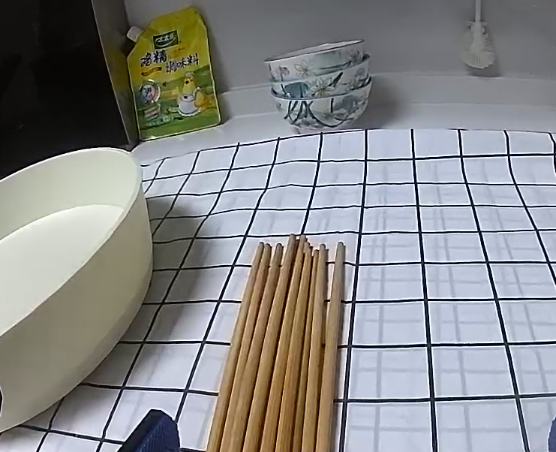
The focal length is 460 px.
Which of the surface at (233, 88) and the surface at (332, 62) is at the front, depth-wise? Answer in a sentence. In this photo, of the surface at (233, 88) and the surface at (332, 62), the one closer to the camera is the surface at (332, 62).
Tell me the distance between the camera and the surface at (37, 357). Round it. Answer in a sentence. Along the camera's viewing axis, the surface at (37, 357) is 24 centimetres out.
Let me know the depth of the surface at (481, 212). Round it. Answer in a sentence. The camera is separated from the surface at (481, 212) by 36 centimetres.
distance the surface at (37, 357) and the surface at (233, 88)
Round it. Answer in a sentence. The distance of the surface at (37, 357) from the surface at (233, 88) is about 50 centimetres.
